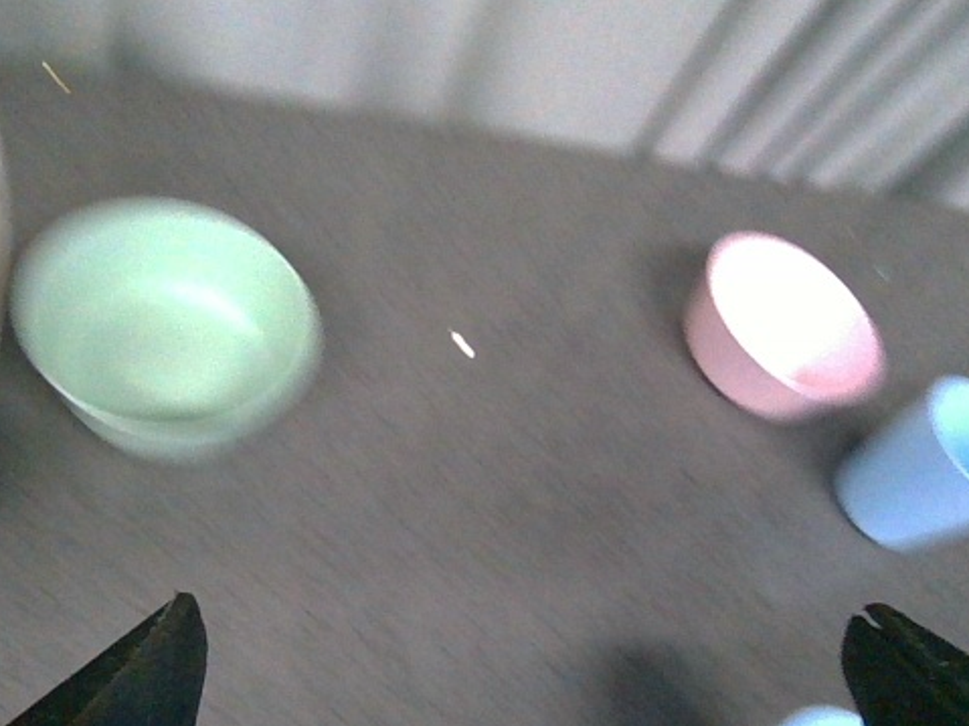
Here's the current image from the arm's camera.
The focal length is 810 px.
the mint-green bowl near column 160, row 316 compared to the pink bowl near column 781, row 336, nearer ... the mint-green bowl
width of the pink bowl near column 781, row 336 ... 0.117 meters
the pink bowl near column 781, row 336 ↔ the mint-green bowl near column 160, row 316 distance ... 0.388 meters
